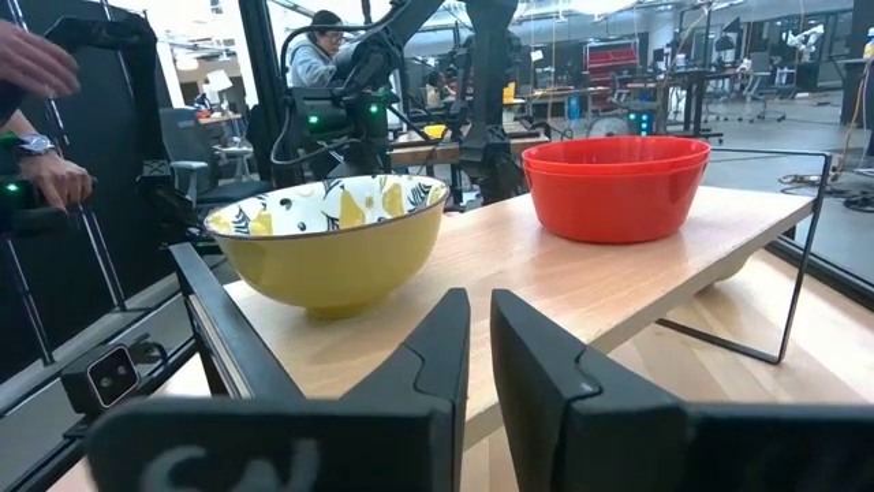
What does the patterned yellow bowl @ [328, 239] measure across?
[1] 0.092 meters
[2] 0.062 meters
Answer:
1
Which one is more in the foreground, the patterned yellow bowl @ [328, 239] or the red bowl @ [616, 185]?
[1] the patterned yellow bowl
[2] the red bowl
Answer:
1
